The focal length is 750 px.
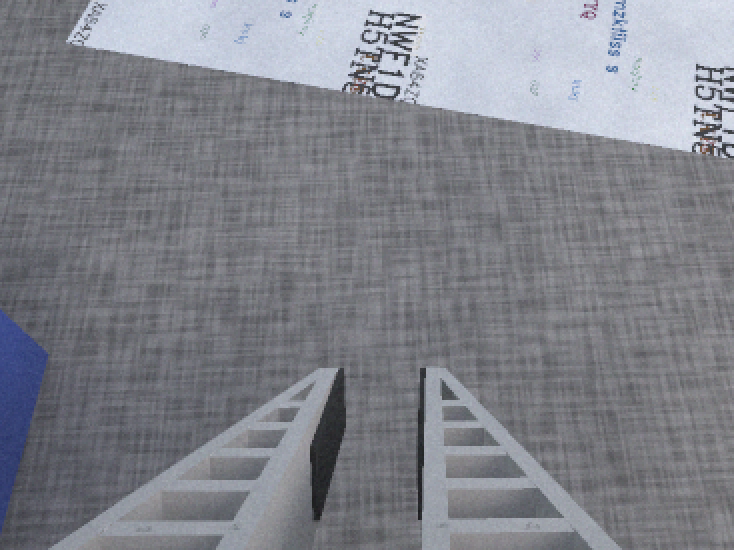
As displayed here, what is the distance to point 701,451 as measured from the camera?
0.677ft

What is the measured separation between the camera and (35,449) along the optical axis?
0.721 ft

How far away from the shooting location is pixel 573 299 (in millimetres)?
233

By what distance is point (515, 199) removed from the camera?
25.3 cm

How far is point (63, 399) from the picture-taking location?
227mm

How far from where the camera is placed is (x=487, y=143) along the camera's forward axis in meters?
0.265

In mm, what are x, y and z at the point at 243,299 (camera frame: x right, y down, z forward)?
(-38, 8, 240)

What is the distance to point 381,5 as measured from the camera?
0.988ft

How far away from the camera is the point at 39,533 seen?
208 mm

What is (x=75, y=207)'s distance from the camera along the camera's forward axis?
260 mm
